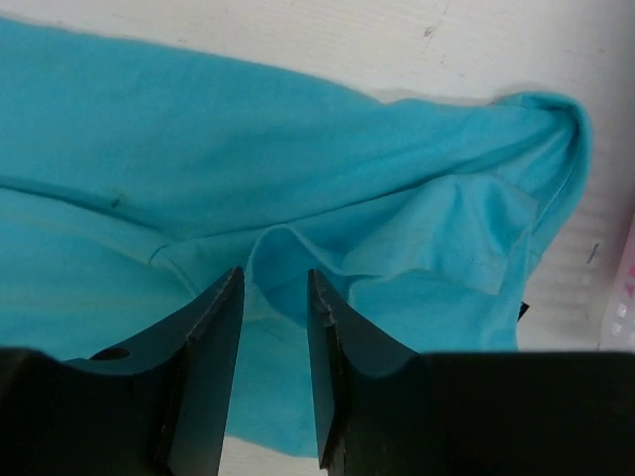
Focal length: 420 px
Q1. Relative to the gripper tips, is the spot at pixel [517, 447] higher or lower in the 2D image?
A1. Lower.

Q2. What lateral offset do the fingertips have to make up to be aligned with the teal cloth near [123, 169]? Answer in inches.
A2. Left by 3.0in.

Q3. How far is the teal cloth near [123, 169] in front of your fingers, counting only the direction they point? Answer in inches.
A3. 2.7in.

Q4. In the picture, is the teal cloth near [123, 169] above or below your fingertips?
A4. Above.

